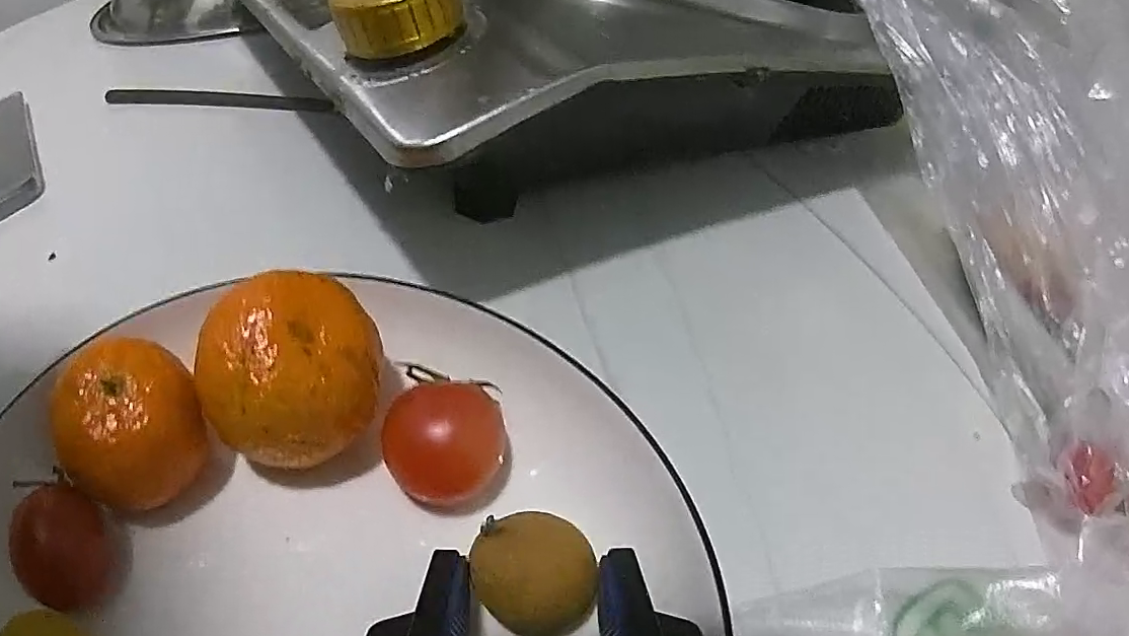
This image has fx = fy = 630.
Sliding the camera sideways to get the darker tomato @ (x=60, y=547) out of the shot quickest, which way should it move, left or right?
Right.

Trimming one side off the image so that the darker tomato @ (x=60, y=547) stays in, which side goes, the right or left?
Right.

